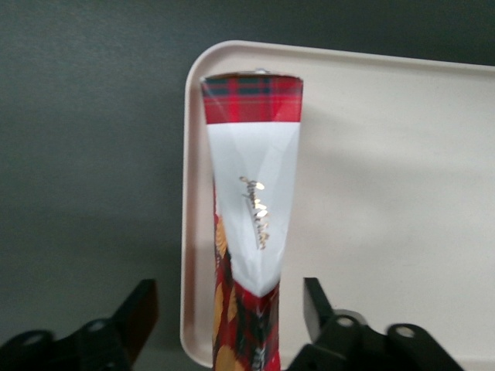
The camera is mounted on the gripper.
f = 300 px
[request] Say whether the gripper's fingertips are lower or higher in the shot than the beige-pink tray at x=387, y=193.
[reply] lower
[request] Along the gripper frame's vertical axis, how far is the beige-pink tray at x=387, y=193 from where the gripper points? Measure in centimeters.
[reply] up by 3.6
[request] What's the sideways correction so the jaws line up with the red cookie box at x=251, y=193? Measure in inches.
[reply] right by 0.5
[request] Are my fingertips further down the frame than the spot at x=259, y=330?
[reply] no
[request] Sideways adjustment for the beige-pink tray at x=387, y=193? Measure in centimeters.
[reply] right by 12.3
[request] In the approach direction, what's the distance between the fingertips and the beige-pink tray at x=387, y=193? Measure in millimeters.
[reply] 84
